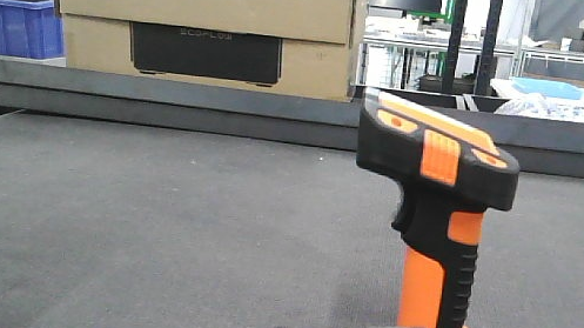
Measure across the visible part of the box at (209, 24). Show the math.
Actual size: about 49.3 cm
Edges: (65, 24), (363, 24)
Size in pixels = 363 - 65 = 298 px
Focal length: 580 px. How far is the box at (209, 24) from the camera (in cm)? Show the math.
Depth = focal length * actual size / size in pixels = 580 * 49.3 / 298 = 96.0 cm
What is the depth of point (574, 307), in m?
0.51
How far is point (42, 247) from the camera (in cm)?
52.8
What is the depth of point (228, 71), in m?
0.98
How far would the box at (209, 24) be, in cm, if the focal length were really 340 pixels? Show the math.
Depth = focal length * actual size / size in pixels = 340 * 49.3 / 298 = 56.2 cm
